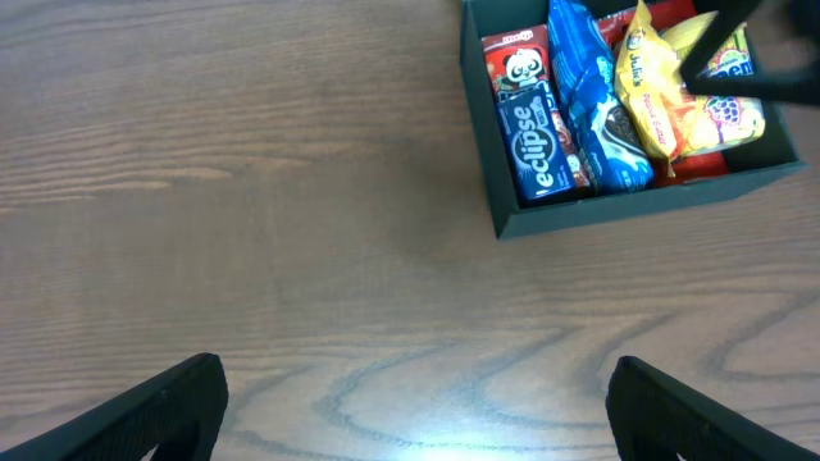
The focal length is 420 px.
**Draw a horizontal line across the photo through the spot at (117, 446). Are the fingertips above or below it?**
above

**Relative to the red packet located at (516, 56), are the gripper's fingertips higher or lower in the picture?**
lower

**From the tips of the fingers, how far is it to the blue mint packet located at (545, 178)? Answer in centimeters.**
23.3 centimeters

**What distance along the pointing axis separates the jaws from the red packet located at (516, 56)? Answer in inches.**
11.3 inches

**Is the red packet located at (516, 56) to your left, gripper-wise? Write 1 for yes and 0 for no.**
0

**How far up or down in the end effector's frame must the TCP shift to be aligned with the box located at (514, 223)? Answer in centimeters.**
down by 5.7 centimeters

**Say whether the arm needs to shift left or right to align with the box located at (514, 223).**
right

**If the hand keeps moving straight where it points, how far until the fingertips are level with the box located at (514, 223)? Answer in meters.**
0.205 meters

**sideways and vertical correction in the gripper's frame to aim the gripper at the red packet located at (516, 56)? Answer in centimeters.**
right by 8.2 centimeters and up by 5.2 centimeters

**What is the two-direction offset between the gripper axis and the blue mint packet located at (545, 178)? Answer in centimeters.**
right by 9.4 centimeters and down by 2.4 centimeters

